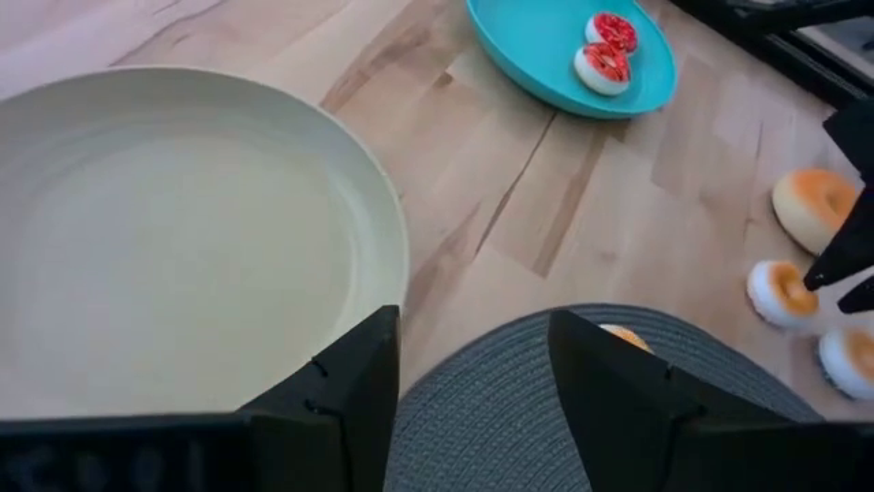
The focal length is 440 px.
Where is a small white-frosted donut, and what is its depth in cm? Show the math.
Position in the image: (784, 301)
Opposite edges: (761, 315), (801, 275)
Size in pixels = √((801 − 761)² + (315 − 275)²) = 57 px
True size ≈ 4.2 cm
Depth = focal length × true size / size in pixels = 440 × 4.2 / 57 = 32.4 cm
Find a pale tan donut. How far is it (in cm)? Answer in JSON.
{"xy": [814, 197], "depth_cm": 35.6}
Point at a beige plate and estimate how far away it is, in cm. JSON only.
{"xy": [205, 233], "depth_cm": 21.6}
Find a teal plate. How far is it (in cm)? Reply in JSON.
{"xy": [529, 29], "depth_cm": 38.1}
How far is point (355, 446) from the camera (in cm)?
6.6
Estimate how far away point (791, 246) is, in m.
0.364
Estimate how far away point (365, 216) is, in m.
0.241
